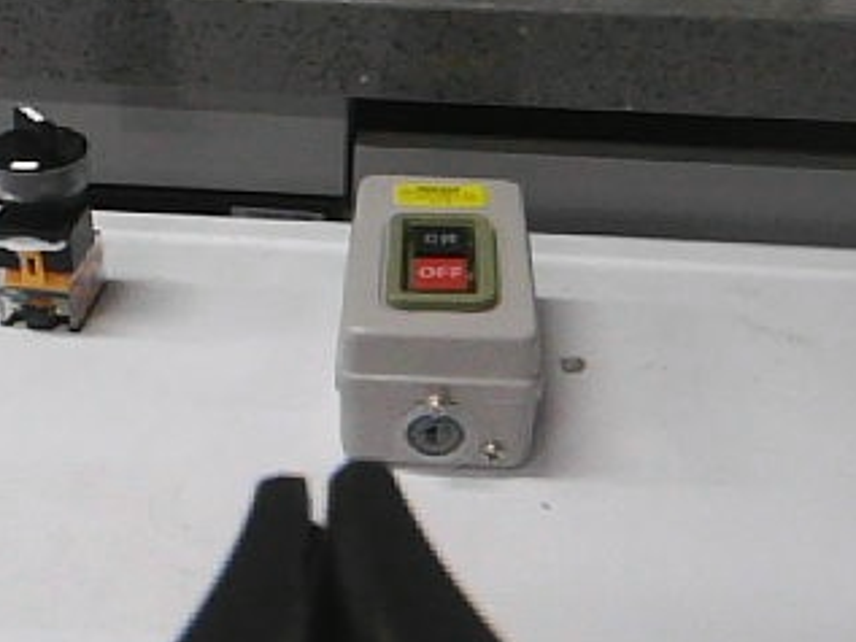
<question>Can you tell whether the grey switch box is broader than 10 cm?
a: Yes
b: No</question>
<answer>b: No</answer>
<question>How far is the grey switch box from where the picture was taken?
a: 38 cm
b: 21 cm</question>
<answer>a: 38 cm</answer>
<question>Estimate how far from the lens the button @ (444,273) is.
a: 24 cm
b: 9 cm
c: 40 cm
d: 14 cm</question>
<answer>c: 40 cm</answer>
